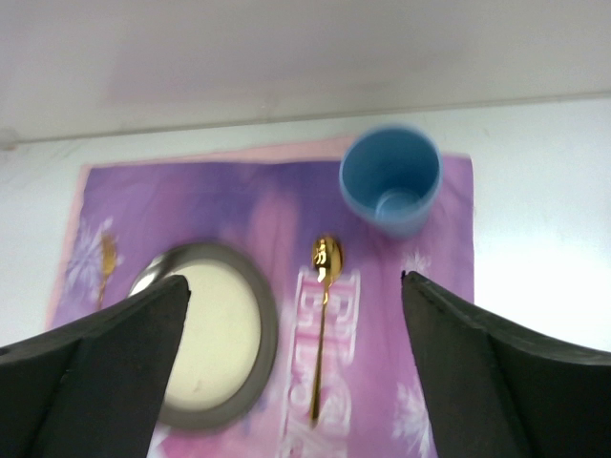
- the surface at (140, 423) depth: 10.7 cm
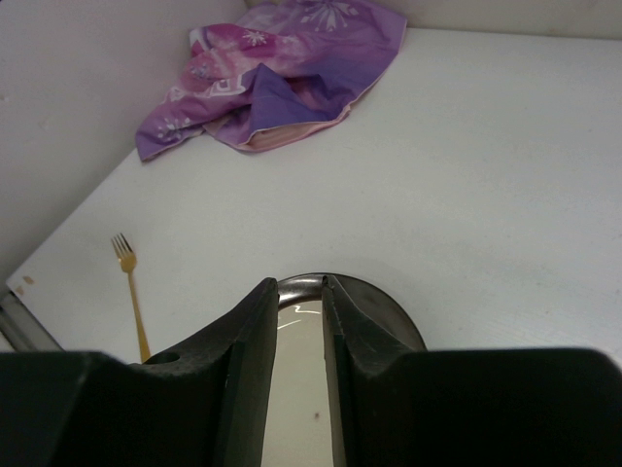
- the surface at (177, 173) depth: 61.4 cm
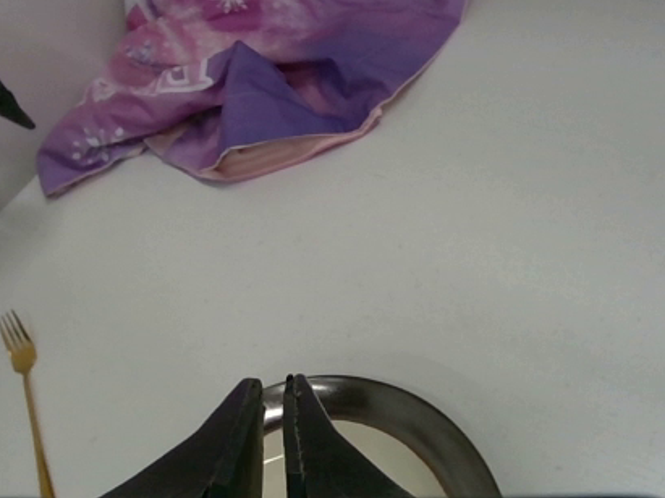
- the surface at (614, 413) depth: 35.7 cm
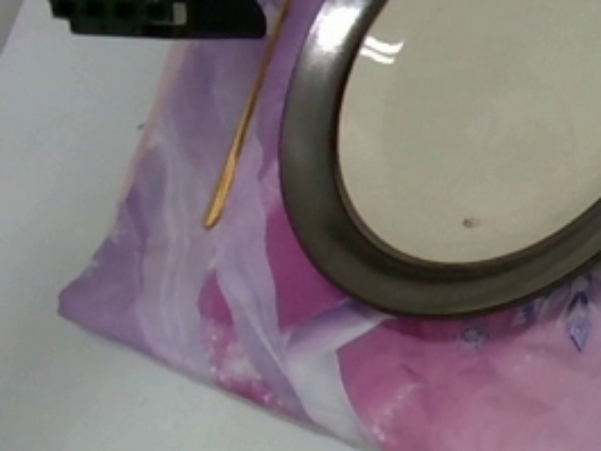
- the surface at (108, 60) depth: 65.8 cm
